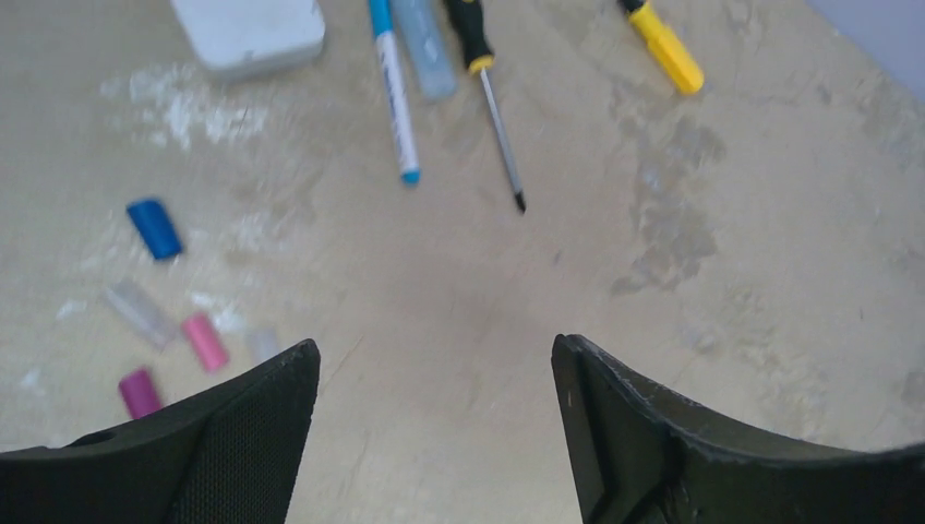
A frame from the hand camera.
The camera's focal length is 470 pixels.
Going 100 mm along the direction the fingers point: short of the yellow-handled screwdriver at (473, 30) still? Yes or no?
yes

In order to align with the yellow-handled screwdriver at (473, 30), should the arm translate left or right?
right

